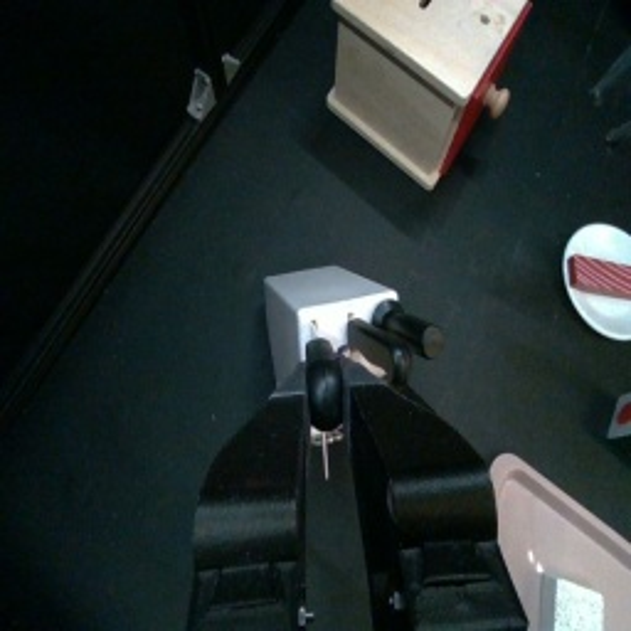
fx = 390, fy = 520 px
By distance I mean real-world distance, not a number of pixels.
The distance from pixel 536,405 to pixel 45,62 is 47.9 cm.
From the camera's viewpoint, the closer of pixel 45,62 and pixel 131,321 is pixel 45,62.
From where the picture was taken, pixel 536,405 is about 38.1 cm away.
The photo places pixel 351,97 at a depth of 44.3 cm.
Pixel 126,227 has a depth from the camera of 40.3 cm.
